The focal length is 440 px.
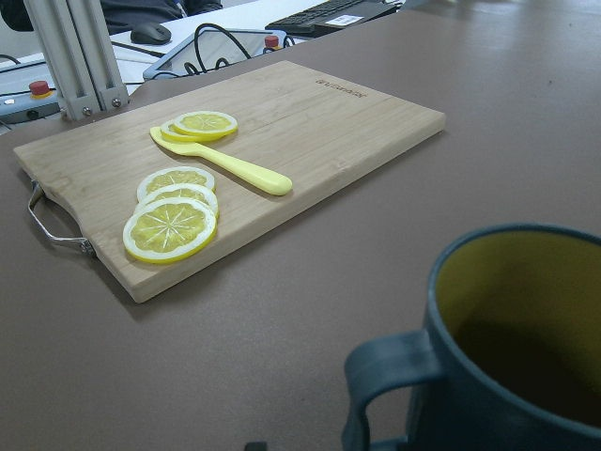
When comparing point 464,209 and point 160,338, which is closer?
point 160,338

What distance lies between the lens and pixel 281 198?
0.317m

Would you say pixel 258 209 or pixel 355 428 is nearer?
pixel 355 428

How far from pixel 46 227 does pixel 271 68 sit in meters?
0.328

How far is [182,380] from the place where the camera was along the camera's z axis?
0.730 ft

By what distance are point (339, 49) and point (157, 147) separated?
1.204 ft

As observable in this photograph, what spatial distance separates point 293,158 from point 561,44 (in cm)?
51.2

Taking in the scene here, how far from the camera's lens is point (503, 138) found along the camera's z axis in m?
0.414

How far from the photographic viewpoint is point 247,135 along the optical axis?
0.396 meters

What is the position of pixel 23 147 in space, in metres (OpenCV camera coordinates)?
(-0.250, -0.073, 0.392)

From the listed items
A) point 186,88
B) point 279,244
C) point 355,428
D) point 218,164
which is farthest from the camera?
point 186,88

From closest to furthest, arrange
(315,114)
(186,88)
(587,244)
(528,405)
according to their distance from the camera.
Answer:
(528,405) < (587,244) < (315,114) < (186,88)

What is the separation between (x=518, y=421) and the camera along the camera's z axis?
11.0 cm

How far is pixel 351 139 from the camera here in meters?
0.387

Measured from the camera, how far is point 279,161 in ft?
1.180

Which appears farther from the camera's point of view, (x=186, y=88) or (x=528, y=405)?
(x=186, y=88)

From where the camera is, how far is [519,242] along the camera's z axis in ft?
0.509

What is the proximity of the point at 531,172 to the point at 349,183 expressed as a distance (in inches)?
6.08

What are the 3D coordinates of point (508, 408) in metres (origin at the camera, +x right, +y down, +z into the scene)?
(0.053, 0.046, 0.110)

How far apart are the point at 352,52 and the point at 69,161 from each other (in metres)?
0.423

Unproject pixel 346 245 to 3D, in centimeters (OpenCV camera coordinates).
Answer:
(3.2, 1.2, 30.0)

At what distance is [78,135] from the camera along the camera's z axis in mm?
406

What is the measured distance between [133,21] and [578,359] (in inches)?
58.73
